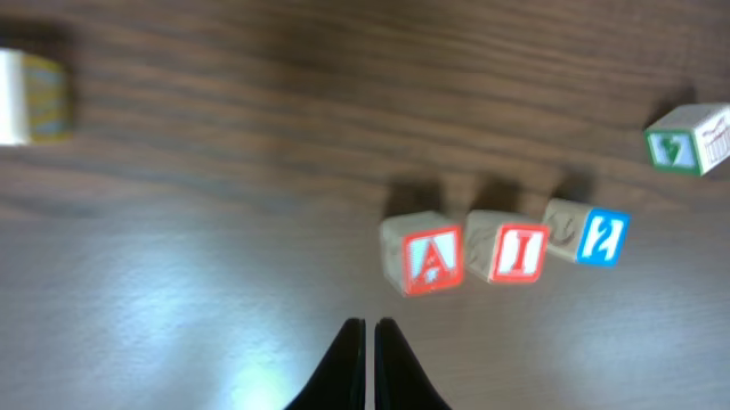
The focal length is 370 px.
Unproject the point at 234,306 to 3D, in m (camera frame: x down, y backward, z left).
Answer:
(0.050, -0.181, 0.065)

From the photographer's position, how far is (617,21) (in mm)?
212

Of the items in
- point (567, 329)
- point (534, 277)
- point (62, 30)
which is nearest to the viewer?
point (62, 30)

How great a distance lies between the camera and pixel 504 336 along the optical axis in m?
0.233

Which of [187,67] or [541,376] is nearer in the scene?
[187,67]

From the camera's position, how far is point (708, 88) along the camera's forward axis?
0.241 metres

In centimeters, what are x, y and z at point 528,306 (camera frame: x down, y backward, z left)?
(6.4, -23.4, -10.2)

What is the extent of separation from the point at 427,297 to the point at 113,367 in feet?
0.522

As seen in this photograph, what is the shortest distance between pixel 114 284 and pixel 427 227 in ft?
0.470

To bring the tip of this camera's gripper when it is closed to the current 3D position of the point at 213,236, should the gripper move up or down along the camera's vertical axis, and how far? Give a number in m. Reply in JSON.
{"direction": "up", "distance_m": 0.019}

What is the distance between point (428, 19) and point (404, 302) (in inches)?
5.83

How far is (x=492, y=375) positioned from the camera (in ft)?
0.775

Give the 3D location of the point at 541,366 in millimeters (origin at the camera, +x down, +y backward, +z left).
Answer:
(108, -247, -117)

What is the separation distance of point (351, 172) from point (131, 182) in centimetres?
9.7

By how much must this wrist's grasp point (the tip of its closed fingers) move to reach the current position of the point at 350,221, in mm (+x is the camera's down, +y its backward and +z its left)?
(-26, -94, 8)

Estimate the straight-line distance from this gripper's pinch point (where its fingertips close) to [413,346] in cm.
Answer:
13.2

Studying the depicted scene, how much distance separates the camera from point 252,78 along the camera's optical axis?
164mm

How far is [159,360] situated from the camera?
0.576 feet

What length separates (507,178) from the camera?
0.691ft

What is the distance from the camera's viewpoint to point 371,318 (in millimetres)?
204

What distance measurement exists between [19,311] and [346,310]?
0.469ft

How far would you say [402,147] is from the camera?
189mm

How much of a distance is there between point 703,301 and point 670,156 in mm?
139

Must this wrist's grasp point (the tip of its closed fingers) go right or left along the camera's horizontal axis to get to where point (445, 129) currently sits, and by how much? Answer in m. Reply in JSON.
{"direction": "right", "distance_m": 0.042}

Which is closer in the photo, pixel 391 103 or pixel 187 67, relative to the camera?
pixel 187 67

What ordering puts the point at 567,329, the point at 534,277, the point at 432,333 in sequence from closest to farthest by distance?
1. the point at 534,277
2. the point at 432,333
3. the point at 567,329

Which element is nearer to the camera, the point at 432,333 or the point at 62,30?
the point at 62,30
